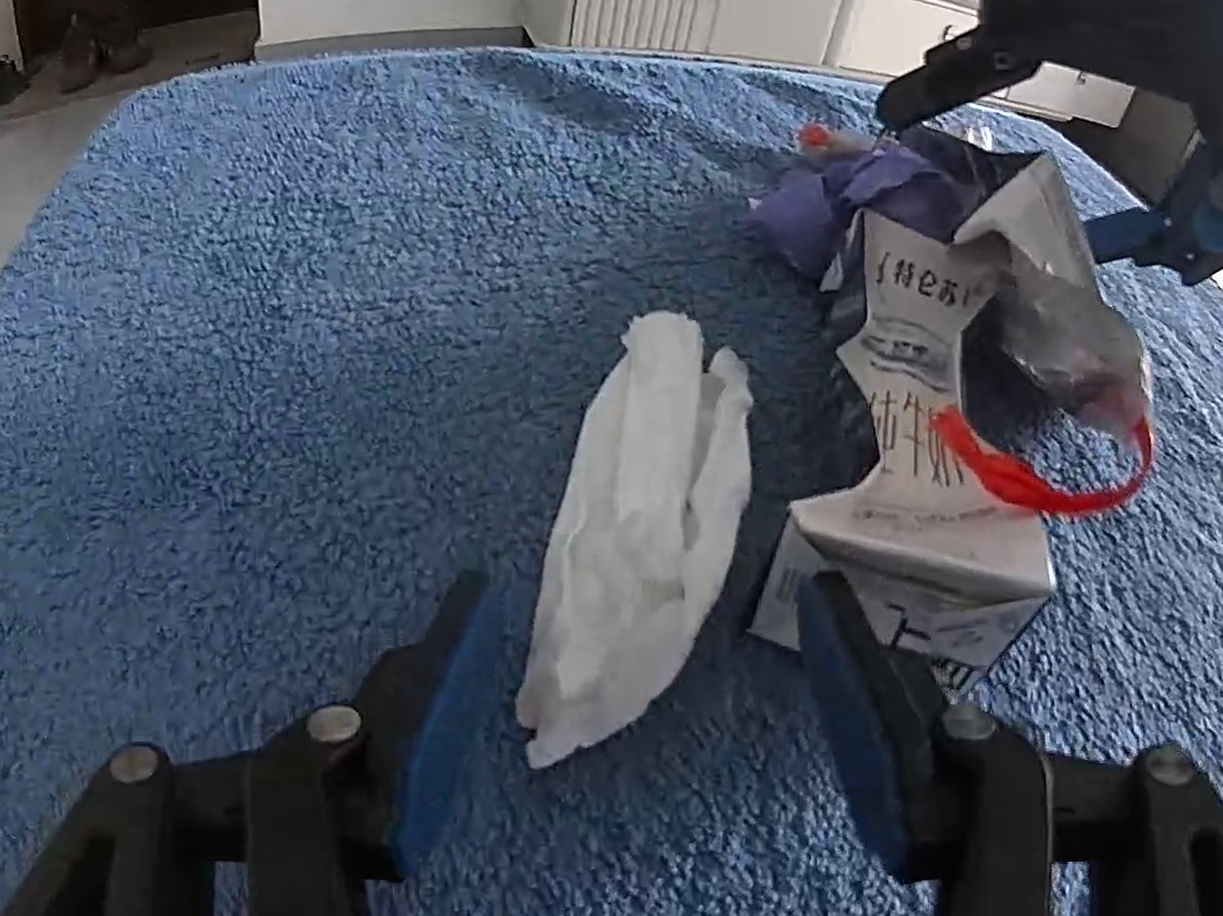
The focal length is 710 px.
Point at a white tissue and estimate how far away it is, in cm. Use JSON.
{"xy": [640, 548], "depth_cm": 12.8}
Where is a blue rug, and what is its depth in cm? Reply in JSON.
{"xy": [293, 355], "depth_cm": 17.0}
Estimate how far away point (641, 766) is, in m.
0.119
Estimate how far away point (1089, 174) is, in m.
0.390
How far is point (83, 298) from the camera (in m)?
0.166
